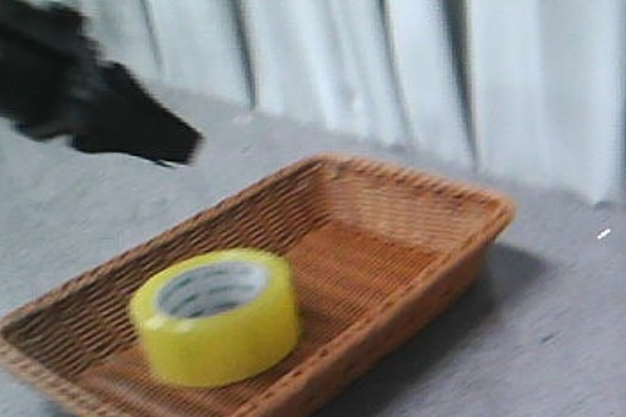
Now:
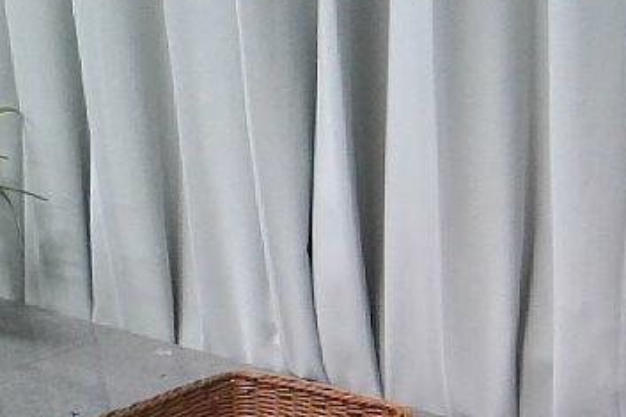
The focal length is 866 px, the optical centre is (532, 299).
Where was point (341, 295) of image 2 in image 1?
[421, 56]
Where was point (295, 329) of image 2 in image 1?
[375, 95]
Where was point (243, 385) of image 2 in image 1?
[331, 171]
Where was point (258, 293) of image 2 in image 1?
[330, 54]
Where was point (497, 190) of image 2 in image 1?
out of view
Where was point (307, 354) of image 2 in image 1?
[392, 118]
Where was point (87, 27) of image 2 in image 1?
out of view
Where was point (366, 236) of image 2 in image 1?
out of view
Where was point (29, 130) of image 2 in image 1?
out of view
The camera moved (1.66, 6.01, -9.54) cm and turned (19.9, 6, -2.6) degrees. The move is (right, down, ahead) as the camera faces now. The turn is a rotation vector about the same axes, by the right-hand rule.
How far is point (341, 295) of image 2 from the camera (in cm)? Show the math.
Same point in image 1: (421, 56)
Lens distortion: small
Without the rotation = (421, 56) rotated by (-19.9, -6, 2.6) degrees = (336, 355)
Disparity in y = 355 − 295 = 60 px
Pixels from centre = 355 − 299 = 56 px
Depth = (focal length × move down − pixels from centre × move ahead) / disparity = (866 × 6.01 − 56 × (-9.54)) / 60 = (5204.66 − (-534.24)) / 60 = 5738.9 / 60 = 95.6 cm
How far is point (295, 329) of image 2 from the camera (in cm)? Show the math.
Same point in image 1: (375, 95)
Lens distortion: small
Without the rotation = (375, 95) rotated by (-19.9, -6, 2.6) degrees = (286, 390)
Disparity in y = 390 − 329 = 61 px
Pixels from centre = 390 − 299 = 91 px
Depth = (focal length × move down − pixels from centre × move ahead) / disparity = (866 × 6.01 − 91 × (-9.54)) / 61 = (5204.66 − (-868.14)) / 61 = 6072.8 / 61 = 99.6 cm
